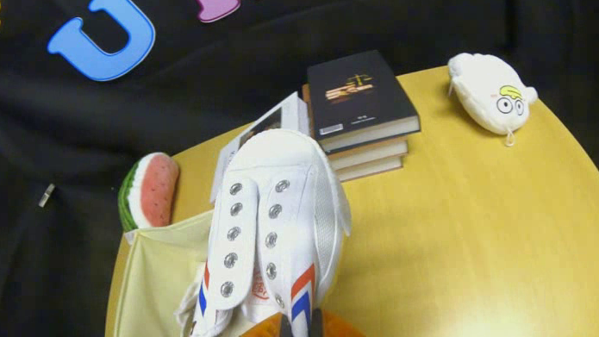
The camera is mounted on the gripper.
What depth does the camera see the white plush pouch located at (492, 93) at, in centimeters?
From where the picture was taken, the white plush pouch located at (492, 93) is about 39.1 centimeters away.
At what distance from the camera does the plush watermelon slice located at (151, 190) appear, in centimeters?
The distance between the lens and the plush watermelon slice located at (151, 190) is 62.6 centimeters.
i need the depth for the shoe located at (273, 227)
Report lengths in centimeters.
The distance from the camera to the shoe located at (273, 227) is 14.5 centimeters.
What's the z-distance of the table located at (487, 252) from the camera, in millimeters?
The table located at (487, 252) lies at roughly 321 millimeters from the camera.
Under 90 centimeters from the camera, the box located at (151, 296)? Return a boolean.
True
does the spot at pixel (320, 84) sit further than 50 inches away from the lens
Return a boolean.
False
